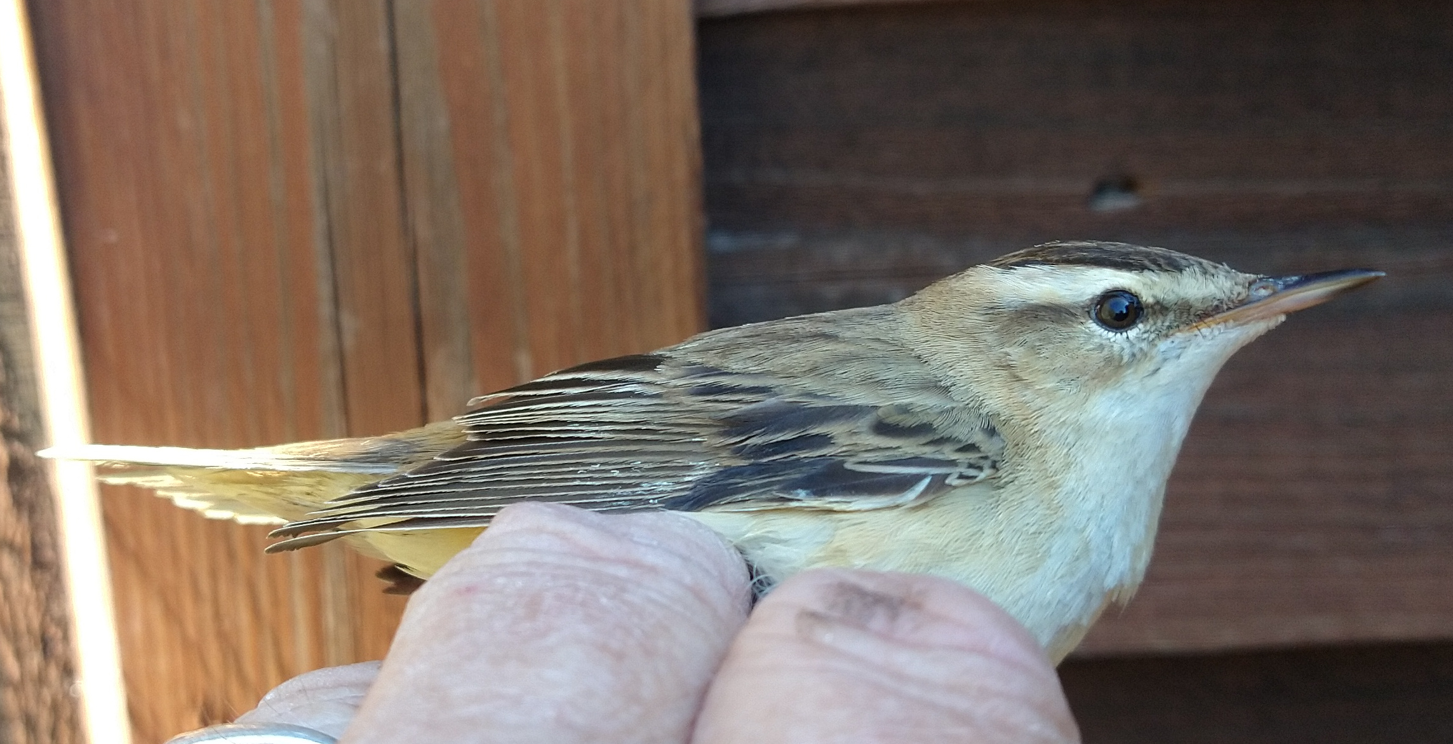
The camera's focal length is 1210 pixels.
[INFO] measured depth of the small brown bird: 4.3 in
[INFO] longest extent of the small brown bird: 4.9 in
